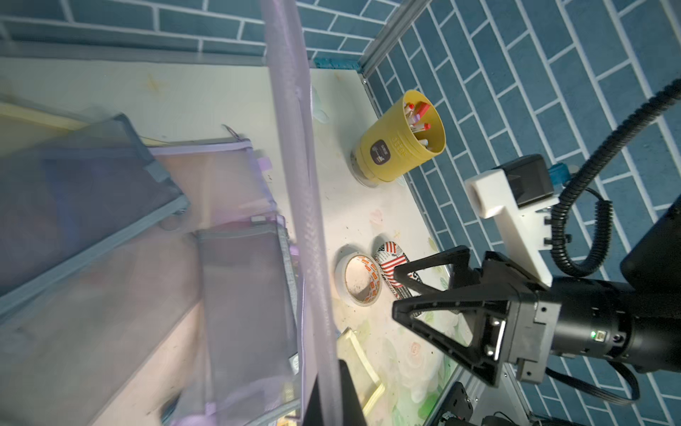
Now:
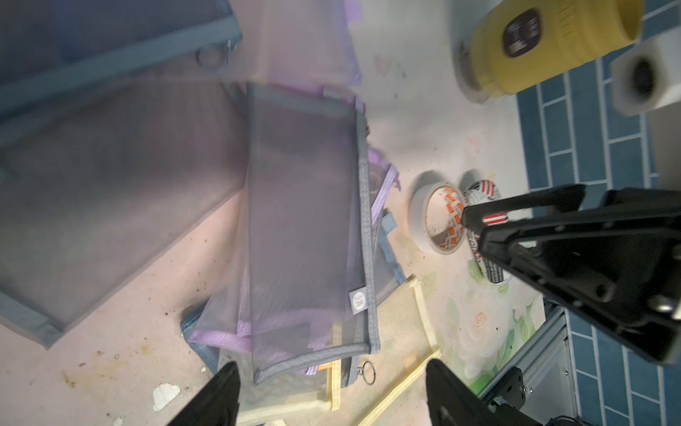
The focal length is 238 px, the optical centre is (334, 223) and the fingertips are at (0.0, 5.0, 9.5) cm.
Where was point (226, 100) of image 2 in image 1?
[182, 244]
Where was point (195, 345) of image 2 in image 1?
out of view
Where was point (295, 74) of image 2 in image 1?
[230, 214]
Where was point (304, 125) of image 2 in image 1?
[239, 247]
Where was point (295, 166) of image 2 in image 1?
[237, 274]
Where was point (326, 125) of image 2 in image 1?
[256, 241]
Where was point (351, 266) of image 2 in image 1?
[289, 337]
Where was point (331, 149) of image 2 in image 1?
[262, 256]
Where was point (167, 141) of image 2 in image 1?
[142, 282]
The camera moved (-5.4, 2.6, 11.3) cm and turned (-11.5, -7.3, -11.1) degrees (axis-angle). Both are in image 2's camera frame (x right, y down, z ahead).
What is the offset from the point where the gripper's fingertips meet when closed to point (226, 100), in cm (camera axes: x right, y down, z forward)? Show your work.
Same point in image 1: (182, 244)
Lens distortion: small, but non-square pixels can throw off triangulation
Depth by eye ~ 20.8 cm
Right of the camera ~ -9.5 cm
Down from the camera ~ -10.1 cm
From the fingertips = (right, down, depth) - fingertips = (-9.5, -10.1, 20.8) - (0.0, 5.0, 9.5) = (-9.5, -15.1, 11.3) cm
Between the fingers? no
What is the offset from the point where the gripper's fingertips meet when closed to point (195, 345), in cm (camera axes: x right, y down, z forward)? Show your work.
Same point in image 1: out of view, so can't triangulate
Depth by eye ~ 19.3 cm
Right of the camera ~ -11.3 cm
Down from the camera ~ 9.3 cm
From the fingertips = (right, down, depth) - fingertips = (-11.3, 9.3, 19.3) - (0.0, 5.0, 9.5) = (-11.3, 4.3, 9.8) cm
Between the fingers? no
